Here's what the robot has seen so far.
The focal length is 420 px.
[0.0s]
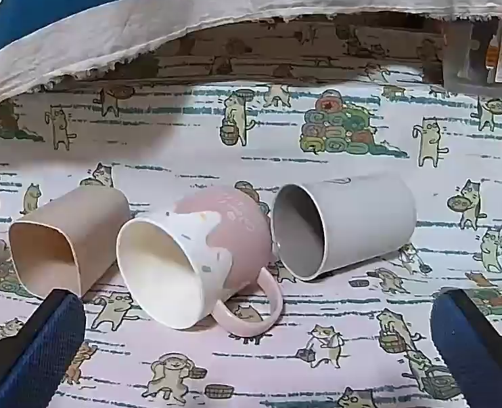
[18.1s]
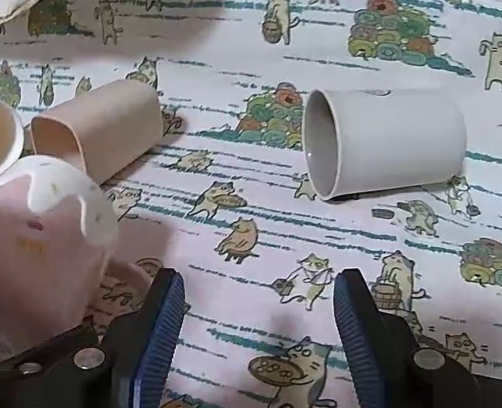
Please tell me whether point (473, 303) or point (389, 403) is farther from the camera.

Point (473, 303)

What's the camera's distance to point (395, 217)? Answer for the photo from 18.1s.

28.5 centimeters

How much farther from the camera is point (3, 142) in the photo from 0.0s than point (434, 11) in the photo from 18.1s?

13.3 centimeters

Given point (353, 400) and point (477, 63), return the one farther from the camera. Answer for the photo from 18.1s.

Point (477, 63)

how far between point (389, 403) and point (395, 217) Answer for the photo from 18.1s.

23.0 centimeters

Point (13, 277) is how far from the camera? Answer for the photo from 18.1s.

15.3 centimeters

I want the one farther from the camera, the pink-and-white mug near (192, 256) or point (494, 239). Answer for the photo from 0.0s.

Point (494, 239)

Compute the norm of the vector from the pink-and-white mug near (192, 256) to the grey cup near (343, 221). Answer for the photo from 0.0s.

12.7 centimeters

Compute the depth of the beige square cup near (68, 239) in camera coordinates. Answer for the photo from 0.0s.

27.7 centimeters

